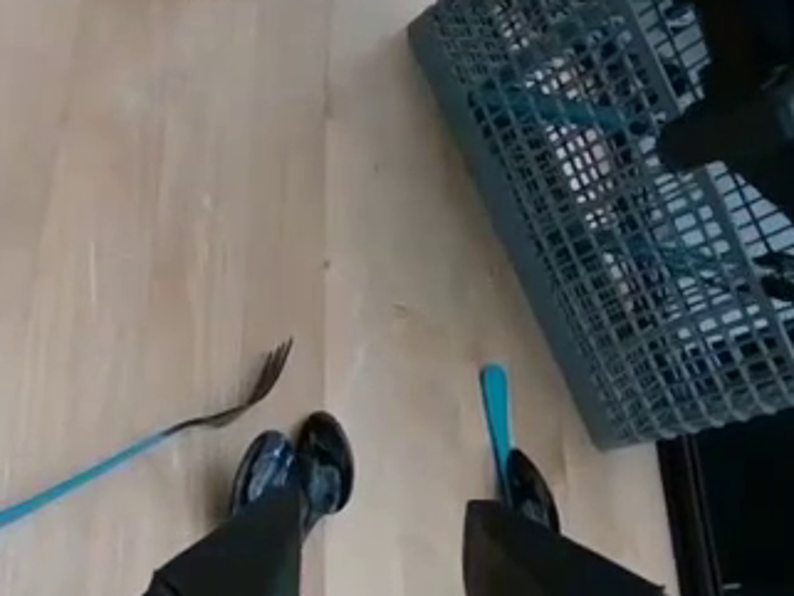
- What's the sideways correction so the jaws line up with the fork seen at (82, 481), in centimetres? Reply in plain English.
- The horizontal offset in the image from the tool tip to the fork seen at (82, 481) is 9.4 centimeters to the left.
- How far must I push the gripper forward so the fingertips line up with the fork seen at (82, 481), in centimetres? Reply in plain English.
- In the pointing direction, the distance still to close between the jaws and the fork seen at (82, 481) is 15.9 centimeters.
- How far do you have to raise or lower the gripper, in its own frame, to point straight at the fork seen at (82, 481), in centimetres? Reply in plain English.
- The up/down move of the end effector in its own frame that lines it up with the fork seen at (82, 481) is 8.0 centimeters down.
